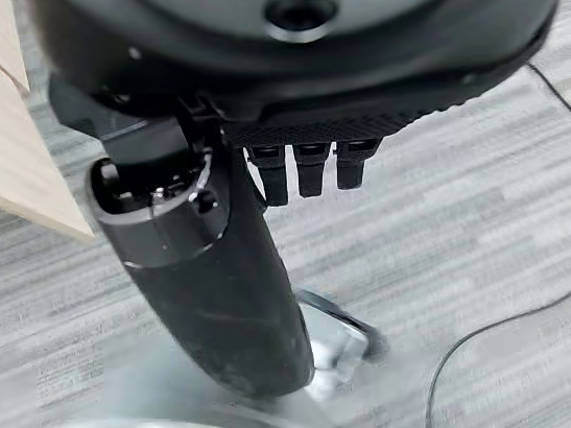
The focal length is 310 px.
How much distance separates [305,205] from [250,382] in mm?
532

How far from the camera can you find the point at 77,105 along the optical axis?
2.34 inches

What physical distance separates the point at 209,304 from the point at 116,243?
2.9 centimetres

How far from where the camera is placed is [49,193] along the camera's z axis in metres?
0.488

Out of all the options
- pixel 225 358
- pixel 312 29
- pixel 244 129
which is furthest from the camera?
pixel 225 358

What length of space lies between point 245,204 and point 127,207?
2.7 centimetres

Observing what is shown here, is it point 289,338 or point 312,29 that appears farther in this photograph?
point 289,338

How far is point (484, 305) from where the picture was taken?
59.0cm

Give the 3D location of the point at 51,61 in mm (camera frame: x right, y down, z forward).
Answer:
(-40, -26, 53)

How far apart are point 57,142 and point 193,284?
757 millimetres

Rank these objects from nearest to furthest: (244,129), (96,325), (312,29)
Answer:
(312,29) < (244,129) < (96,325)

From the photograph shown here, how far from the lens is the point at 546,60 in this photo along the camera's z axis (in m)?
0.750

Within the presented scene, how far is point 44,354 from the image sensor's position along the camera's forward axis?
0.545 metres

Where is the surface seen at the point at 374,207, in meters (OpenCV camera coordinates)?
(0.175, -0.013, 0.641)

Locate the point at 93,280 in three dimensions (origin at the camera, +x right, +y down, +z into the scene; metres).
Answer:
(-0.367, 0.127, 0.584)

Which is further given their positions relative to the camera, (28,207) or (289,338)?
(28,207)

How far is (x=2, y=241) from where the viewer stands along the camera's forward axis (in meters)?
0.605

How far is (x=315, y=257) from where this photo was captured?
1.996ft

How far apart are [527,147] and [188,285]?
810mm

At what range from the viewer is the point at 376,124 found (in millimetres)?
71

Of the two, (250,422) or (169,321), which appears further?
(250,422)

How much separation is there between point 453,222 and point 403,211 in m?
0.096

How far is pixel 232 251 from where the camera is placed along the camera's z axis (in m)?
0.078
